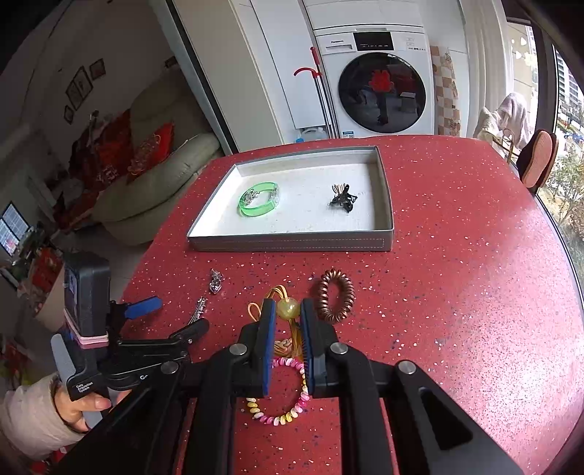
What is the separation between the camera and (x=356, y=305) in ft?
0.731

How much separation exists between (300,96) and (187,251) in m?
1.183

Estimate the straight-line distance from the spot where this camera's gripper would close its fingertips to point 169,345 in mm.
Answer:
126

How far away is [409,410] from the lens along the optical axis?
0.143ft

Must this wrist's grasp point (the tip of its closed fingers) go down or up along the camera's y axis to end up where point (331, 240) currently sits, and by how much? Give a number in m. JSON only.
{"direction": "up", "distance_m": 0.047}

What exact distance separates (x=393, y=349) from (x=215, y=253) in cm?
27.8

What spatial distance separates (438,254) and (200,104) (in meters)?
1.231

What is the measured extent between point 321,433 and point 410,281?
0.591ft

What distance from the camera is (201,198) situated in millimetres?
474

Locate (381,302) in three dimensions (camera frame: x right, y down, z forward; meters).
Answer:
(0.100, 0.055, 0.216)

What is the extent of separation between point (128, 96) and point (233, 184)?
242.7 cm

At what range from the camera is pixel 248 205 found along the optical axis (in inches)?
15.16

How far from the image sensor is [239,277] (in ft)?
0.961

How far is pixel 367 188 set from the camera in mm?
327

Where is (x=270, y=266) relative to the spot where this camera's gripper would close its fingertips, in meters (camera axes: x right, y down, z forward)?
(-0.021, -0.015, 0.161)

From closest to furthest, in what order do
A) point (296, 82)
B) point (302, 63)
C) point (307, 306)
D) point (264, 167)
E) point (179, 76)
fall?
point (307, 306) < point (264, 167) < point (302, 63) < point (296, 82) < point (179, 76)

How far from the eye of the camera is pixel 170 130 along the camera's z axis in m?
1.218

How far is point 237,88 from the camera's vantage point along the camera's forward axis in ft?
2.770

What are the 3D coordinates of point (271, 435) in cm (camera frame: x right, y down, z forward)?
(-1.4, 17.4, 15.8)

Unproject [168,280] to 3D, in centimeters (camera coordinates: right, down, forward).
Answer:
(-19.3, 5.0, 33.3)

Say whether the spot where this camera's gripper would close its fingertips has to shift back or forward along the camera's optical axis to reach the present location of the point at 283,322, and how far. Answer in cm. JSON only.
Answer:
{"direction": "forward", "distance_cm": 10.5}

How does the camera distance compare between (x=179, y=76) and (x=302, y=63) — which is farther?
(x=179, y=76)

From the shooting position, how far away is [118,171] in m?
1.446

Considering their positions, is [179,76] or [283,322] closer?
[283,322]

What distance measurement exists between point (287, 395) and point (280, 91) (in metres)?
1.371

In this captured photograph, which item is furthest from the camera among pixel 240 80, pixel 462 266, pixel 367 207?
pixel 240 80

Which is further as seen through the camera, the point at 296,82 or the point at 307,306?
the point at 296,82
